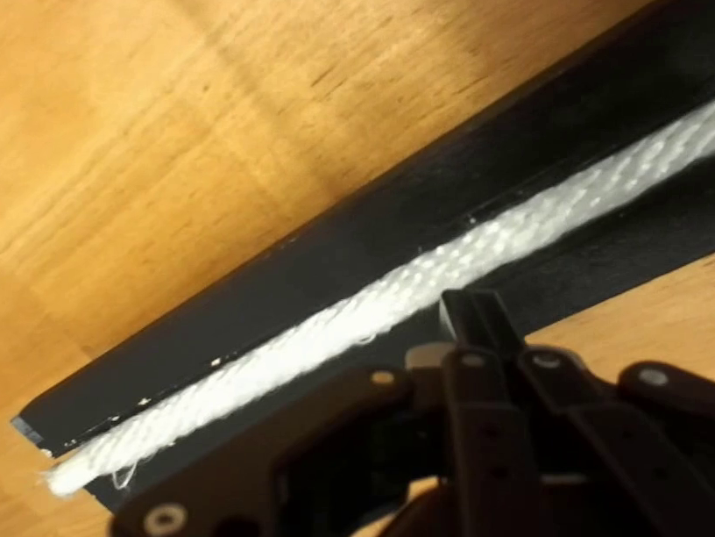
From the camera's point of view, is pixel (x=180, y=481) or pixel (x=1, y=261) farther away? pixel (x=1, y=261)
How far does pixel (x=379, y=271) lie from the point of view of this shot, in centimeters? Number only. 21.0
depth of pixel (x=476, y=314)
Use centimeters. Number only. 15.2
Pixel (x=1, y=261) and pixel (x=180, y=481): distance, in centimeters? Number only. 28.1
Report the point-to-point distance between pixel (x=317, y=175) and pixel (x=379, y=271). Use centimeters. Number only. 6.8
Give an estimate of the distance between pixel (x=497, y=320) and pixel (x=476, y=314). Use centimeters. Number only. 0.5
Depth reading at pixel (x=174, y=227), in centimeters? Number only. 29.0
